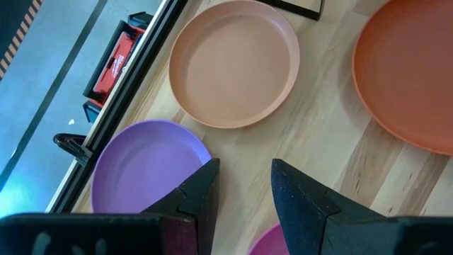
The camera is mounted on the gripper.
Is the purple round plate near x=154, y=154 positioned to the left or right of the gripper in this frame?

left

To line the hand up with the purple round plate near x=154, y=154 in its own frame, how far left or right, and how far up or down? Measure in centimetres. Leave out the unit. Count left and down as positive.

12.0, 9.6

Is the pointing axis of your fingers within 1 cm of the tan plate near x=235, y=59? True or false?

False.

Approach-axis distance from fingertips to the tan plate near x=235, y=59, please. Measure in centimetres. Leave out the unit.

25.5

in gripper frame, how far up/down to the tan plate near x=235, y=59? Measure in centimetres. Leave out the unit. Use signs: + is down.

-3.7

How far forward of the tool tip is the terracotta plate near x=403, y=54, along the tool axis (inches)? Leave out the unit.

7.6

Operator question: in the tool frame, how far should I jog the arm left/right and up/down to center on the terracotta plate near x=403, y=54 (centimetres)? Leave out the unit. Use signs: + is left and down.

-20.1, -4.7

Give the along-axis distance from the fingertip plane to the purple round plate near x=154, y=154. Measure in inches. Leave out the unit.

8.3

